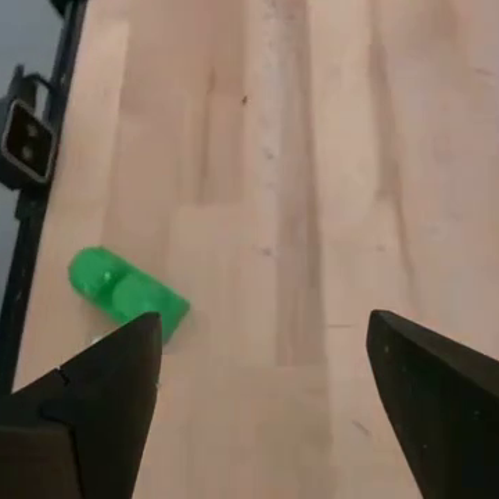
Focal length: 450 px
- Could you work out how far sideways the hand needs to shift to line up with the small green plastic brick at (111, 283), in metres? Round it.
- left: 0.07 metres
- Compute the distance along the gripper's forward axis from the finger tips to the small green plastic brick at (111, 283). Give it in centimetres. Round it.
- 12 centimetres
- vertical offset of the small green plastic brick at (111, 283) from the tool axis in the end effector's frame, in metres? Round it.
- down: 0.04 metres
